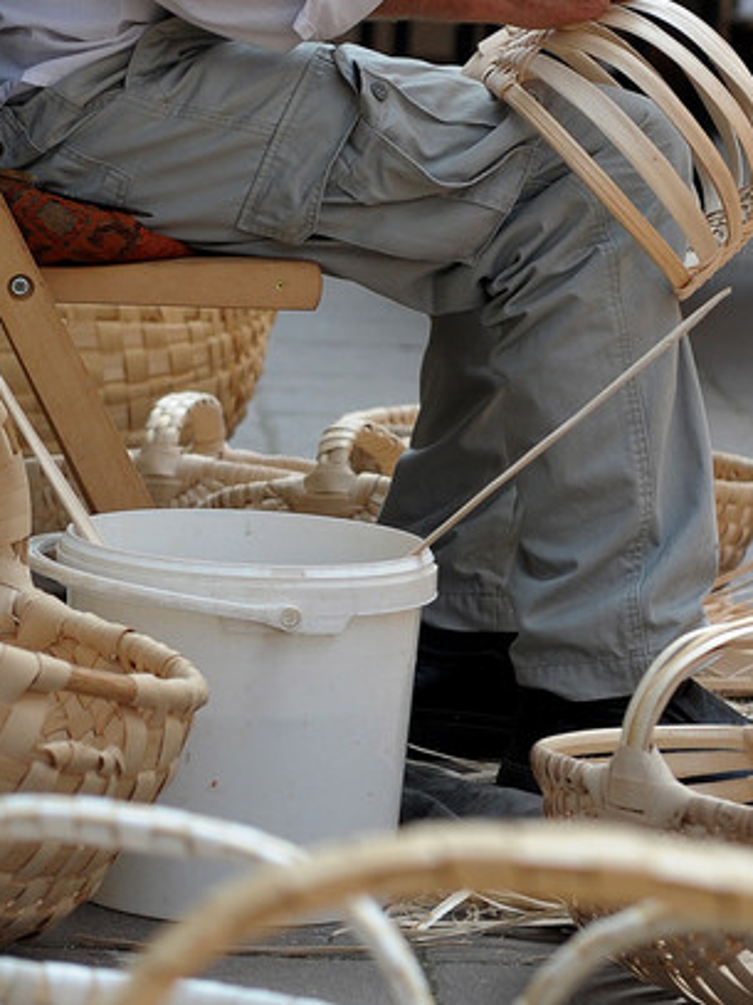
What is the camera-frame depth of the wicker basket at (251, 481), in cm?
361.1
